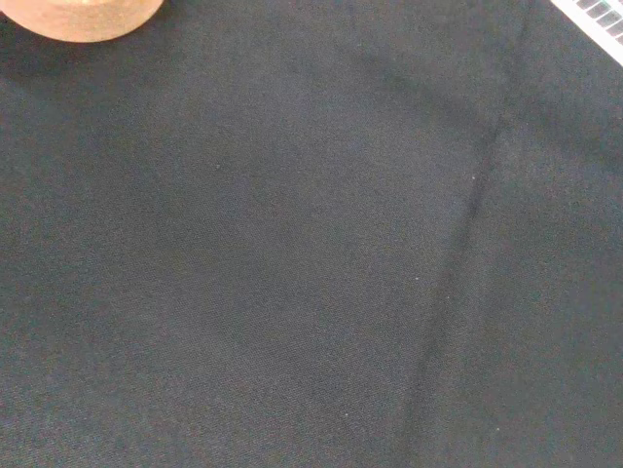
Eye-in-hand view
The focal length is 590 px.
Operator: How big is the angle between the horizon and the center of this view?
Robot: Roughly 70 degrees.
